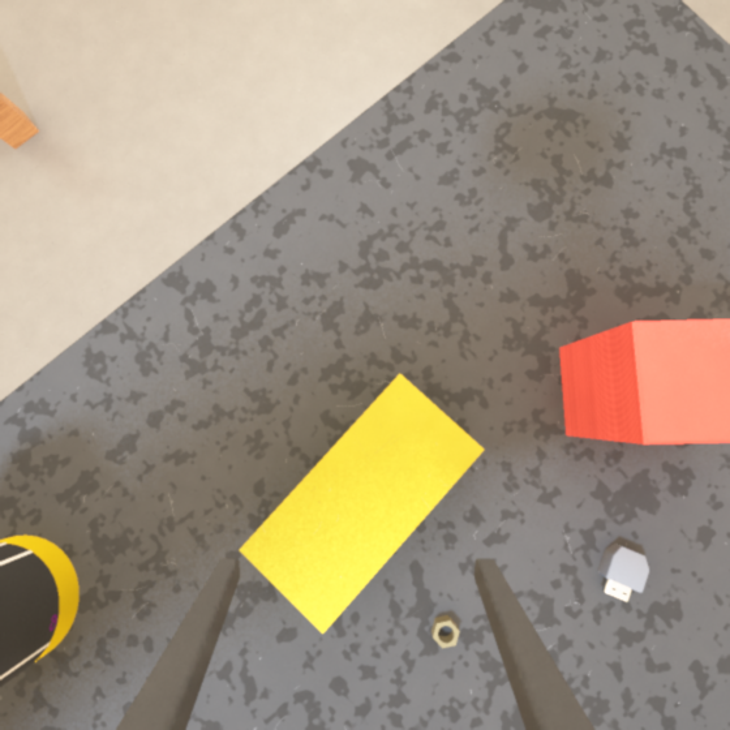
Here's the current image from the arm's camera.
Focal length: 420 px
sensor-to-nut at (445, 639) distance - 22.9cm.
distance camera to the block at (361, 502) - 21.1cm.
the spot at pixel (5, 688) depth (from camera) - 23.5cm.
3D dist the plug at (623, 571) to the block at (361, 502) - 14.8cm.
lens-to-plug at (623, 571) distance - 22.5cm.
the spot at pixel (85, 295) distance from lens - 115.0cm.
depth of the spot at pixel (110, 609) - 23.9cm.
